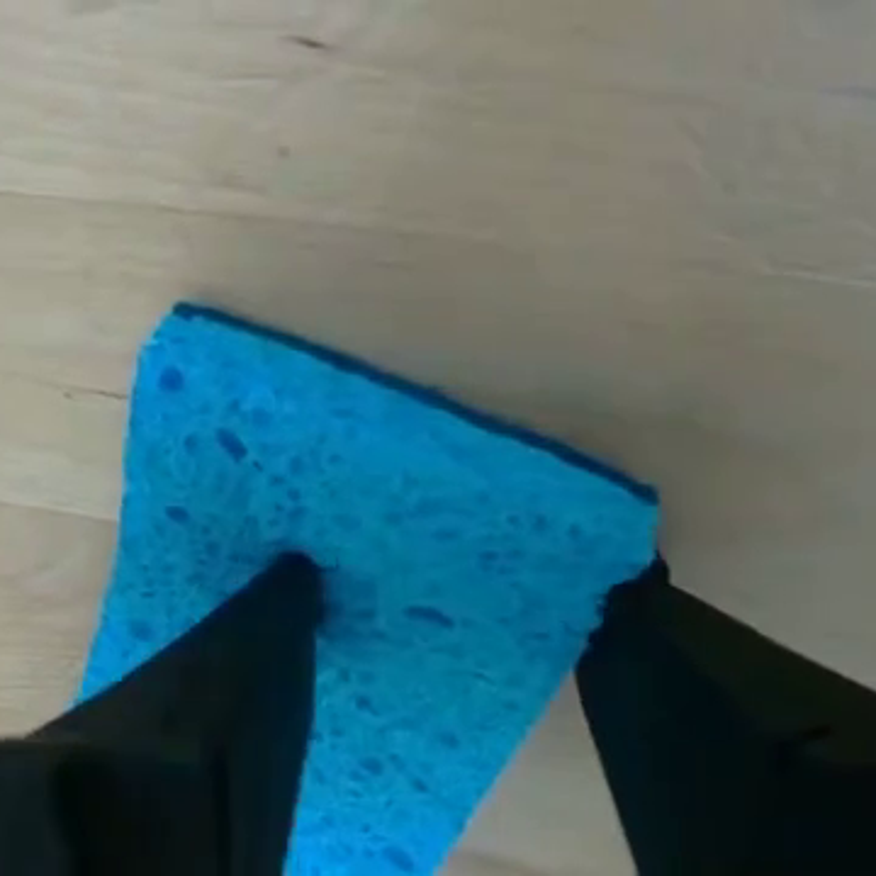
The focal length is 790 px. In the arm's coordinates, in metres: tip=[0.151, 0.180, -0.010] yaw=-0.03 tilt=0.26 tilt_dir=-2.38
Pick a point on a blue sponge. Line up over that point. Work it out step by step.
Blue sponge: at (470, 531)
Going straight down, the gripper lands at: (434, 575)
Offset right in the picture ≈ 0.004 m
Offset up in the picture ≈ 0.017 m
Picture right, in the arm's axes = (cos(yaw), sin(yaw)) = (cos(-0.03), sin(-0.03)) = (1.000, -0.030)
Picture up, in the arm's axes = (-sin(yaw), cos(yaw)) = (0.030, 1.000)
Move = offset right × picture right + offset up × picture up = 0.004 × (1.000, -0.030) + 0.017 × (0.030, 1.000) = (0.005, 0.017) m
Goal = tip + move = (0.151, 0.180) + (0.005, 0.017) = (0.156, 0.197) m
Distance to move = √(0.005² + 0.017²) = 0.018 m
Lined up before the move (within 0.02 m)? 0.018 < 0.02, so yes
